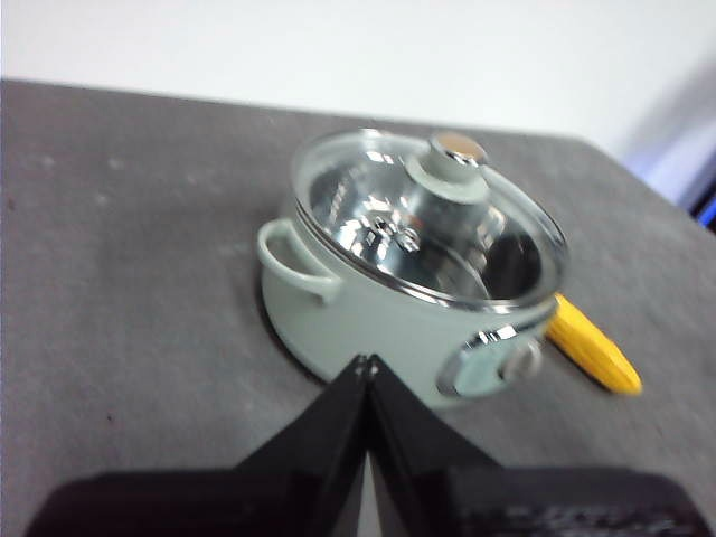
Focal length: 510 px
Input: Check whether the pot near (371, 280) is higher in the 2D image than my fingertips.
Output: Yes.
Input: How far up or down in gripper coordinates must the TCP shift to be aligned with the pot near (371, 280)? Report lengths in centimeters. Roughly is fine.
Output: The gripper should go 5cm down.
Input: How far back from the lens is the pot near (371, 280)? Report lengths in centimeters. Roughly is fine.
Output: That's 33cm.
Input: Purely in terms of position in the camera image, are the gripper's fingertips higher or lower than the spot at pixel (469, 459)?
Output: The gripper's fingertips are higher in the camera image.
